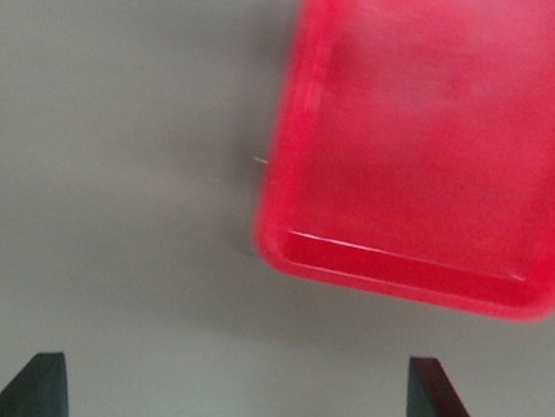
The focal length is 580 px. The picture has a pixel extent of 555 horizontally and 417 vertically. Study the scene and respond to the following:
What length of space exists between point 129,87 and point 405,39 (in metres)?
0.220

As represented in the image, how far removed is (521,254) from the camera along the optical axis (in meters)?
0.502

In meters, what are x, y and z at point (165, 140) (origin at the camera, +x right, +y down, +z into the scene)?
(-0.092, -0.057, 0.478)

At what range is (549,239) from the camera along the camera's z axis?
48.8cm

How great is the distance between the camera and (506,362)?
0.555m

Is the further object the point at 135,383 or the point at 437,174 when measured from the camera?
the point at 135,383

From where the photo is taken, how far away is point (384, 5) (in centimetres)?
41.7

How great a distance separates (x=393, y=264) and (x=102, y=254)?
0.260 m

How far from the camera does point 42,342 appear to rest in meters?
0.583

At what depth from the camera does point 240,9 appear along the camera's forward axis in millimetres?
427

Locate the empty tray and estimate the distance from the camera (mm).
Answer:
(486, 81), 437 mm

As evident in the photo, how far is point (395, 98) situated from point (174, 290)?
0.265m

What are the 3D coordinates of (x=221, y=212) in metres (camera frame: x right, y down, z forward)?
(-0.049, 0.003, 0.504)

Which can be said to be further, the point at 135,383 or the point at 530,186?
the point at 135,383

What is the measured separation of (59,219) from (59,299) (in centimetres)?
8.6

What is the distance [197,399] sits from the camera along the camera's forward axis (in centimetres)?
60.2

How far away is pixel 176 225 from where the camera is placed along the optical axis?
51.4 cm

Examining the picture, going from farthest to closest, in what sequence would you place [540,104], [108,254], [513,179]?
[108,254] > [513,179] > [540,104]
